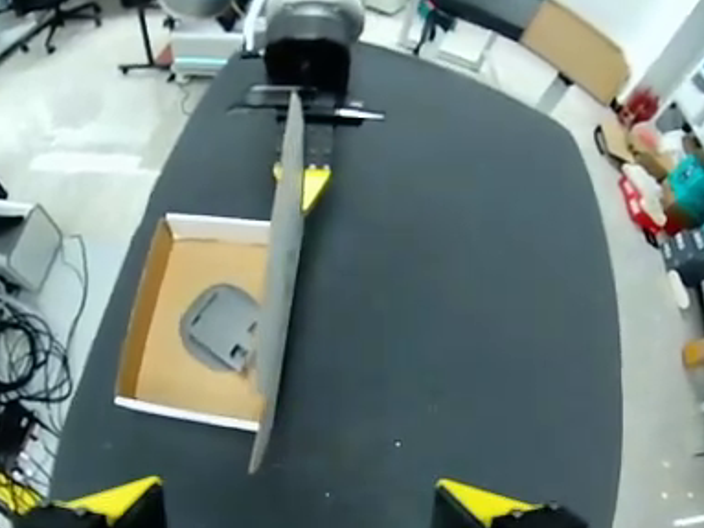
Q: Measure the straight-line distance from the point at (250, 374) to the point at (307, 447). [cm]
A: Close to 9.0 cm.
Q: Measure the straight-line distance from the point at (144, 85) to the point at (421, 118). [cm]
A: Close to 166.8 cm.
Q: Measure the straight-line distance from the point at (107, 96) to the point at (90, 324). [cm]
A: Close to 130.5 cm.
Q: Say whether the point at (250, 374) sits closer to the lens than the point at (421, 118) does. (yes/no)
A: Yes.
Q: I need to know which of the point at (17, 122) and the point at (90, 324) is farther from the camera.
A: The point at (17, 122) is deeper.
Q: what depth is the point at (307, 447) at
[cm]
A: Looks like 32.9 cm.
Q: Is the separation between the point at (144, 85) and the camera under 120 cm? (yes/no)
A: No.
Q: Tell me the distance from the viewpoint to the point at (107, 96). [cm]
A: 154.2 cm, roughly.
